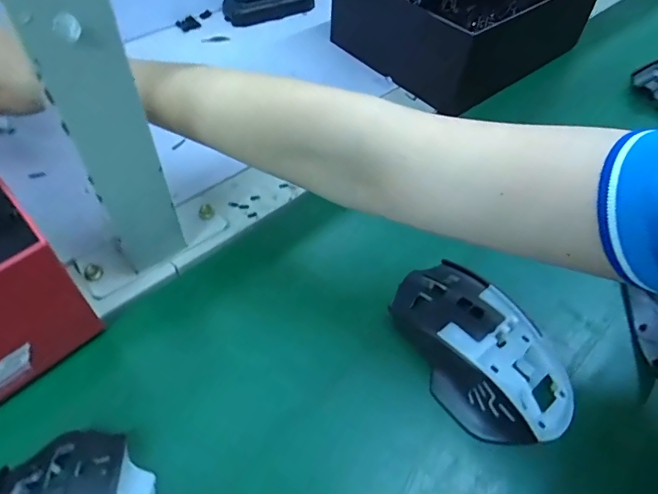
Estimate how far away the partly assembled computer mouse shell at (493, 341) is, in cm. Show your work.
Edge pixels: (409, 273), (556, 440)
Real size: about 13.0 cm
Size in pixels = sqrt((556 - 409)^2 + (440 - 273)^2) = 222 px
Focal length: about 460 px
Distance = focal length * real size / size in pixels = 460 * 13.0 / 222 = 26.9 cm
